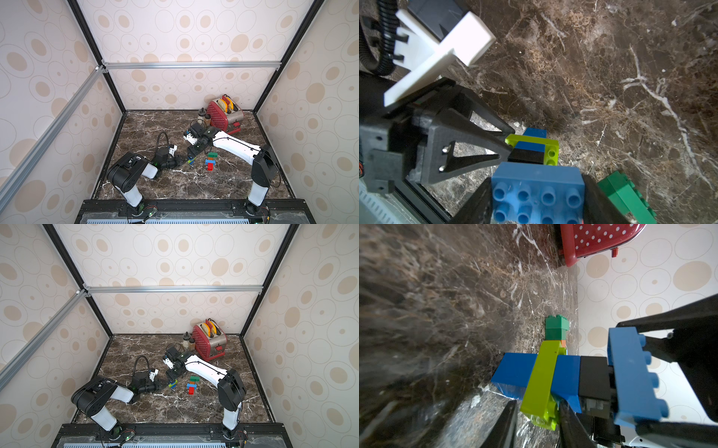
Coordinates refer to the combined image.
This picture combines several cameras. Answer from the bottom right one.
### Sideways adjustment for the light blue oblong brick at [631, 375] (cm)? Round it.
Right by 6 centimeters.

